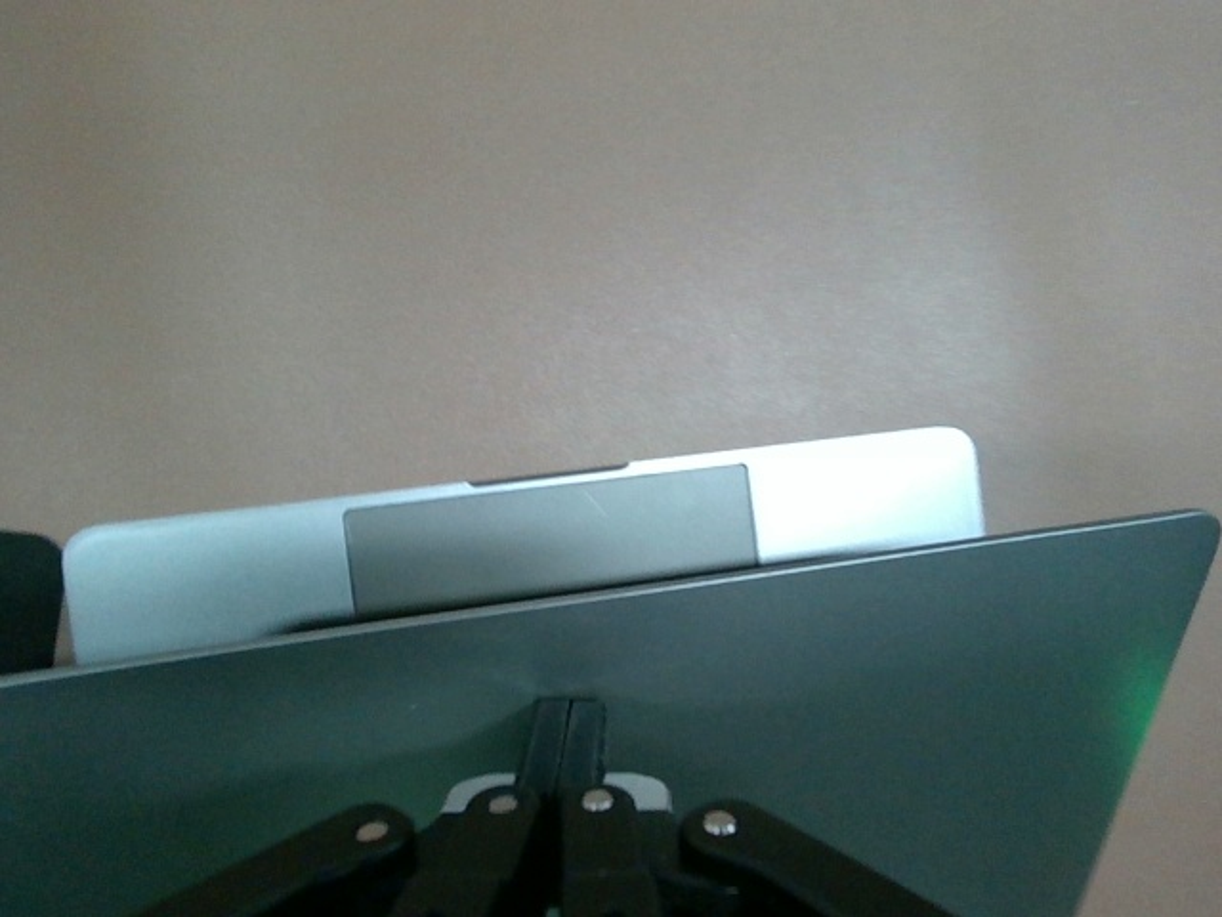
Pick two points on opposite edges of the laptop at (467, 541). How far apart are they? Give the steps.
Actual size ≈ 31.1 cm
Endpoints: (65, 599), (976, 468)
Size in pixels = √((976 − 65)² + (599 − 468)²) = 920 px
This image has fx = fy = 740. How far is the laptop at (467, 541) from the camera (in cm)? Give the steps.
Distance from the camera = focal length × actual size / size in pixels = 740 × 31.1 / 920 = 25.0 cm
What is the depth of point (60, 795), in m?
0.153
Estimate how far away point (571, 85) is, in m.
0.260
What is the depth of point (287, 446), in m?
0.245
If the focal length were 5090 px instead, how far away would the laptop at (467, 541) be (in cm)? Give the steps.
Distance from the camera = focal length × actual size / size in pixels = 5090 × 31.1 / 920 = 172.1 cm
